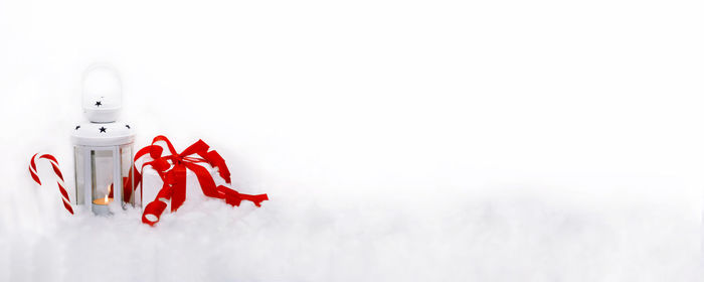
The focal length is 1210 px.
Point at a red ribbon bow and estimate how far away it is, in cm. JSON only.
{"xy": [178, 177], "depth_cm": 183.1}
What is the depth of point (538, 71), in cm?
192.8
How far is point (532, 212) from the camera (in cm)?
187.1
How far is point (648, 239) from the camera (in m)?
1.849
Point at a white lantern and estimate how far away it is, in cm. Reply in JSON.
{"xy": [104, 146], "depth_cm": 182.3}
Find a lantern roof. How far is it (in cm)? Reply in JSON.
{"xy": [103, 134], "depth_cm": 181.9}
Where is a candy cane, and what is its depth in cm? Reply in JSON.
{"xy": [57, 181], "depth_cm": 188.2}
